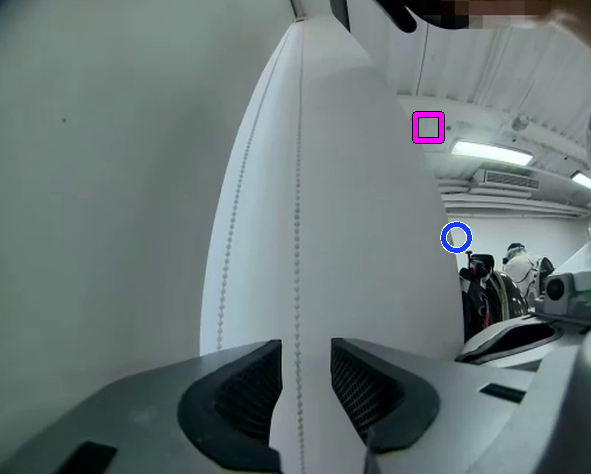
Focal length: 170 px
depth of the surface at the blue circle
2.19m
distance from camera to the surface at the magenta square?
1.49m
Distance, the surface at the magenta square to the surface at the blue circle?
1.79m
